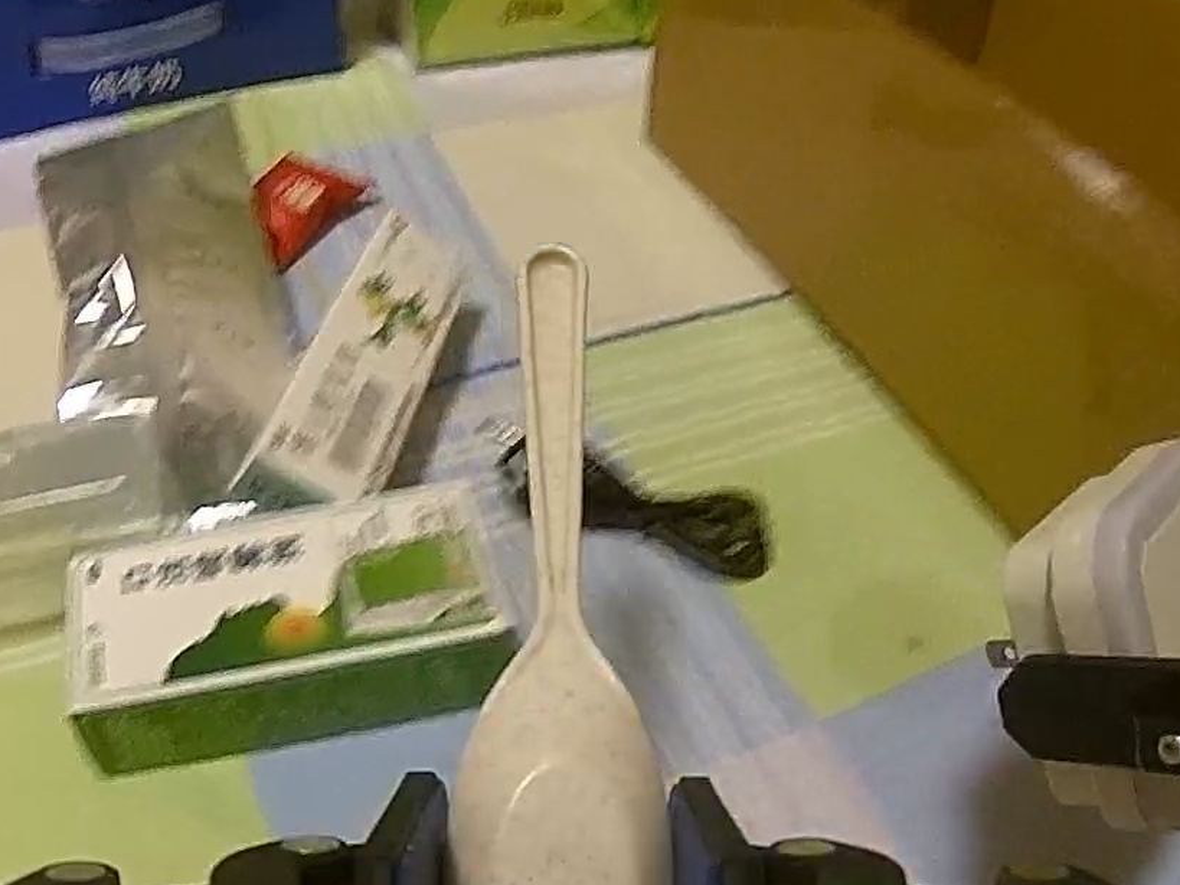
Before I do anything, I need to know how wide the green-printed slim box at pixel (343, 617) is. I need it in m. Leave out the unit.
0.063

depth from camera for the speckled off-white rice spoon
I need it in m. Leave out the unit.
0.138

